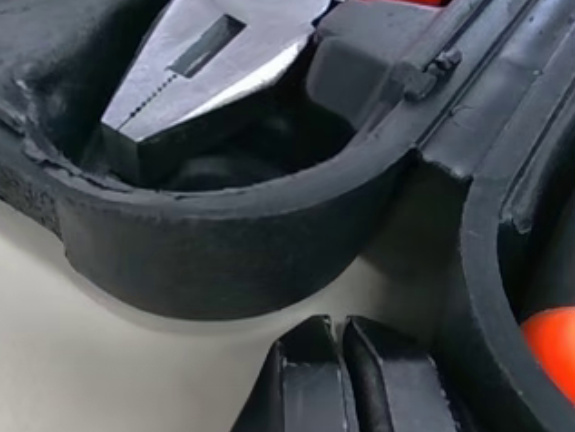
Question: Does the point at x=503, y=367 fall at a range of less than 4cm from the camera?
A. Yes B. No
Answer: B

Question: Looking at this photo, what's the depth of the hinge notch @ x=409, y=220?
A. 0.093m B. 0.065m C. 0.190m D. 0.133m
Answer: A

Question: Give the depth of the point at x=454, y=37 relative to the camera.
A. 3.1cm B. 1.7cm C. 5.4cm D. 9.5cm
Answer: D

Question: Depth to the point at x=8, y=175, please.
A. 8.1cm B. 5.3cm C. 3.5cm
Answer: A

